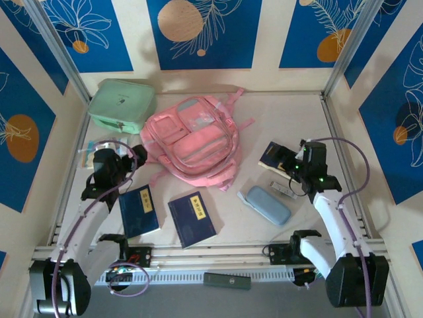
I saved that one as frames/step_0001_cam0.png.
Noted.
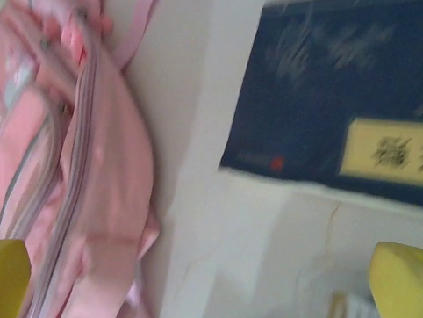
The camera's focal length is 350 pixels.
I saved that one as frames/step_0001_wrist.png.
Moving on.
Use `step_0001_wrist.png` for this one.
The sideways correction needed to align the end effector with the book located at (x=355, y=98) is 3.6 in to the right.
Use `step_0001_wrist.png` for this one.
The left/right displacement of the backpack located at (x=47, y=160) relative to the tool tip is 5.1 in to the left.
